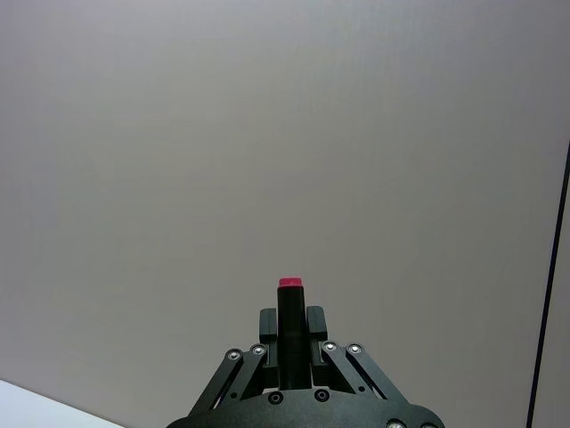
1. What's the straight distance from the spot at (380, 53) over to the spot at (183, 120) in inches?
9.5 in
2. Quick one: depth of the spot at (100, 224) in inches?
18.4 in
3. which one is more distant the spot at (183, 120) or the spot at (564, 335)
The spot at (183, 120)
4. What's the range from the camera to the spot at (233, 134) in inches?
16.4 in
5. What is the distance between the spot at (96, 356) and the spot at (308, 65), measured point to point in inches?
18.1 in
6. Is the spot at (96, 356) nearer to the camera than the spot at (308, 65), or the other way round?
The spot at (308, 65)
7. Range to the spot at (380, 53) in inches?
14.6 in
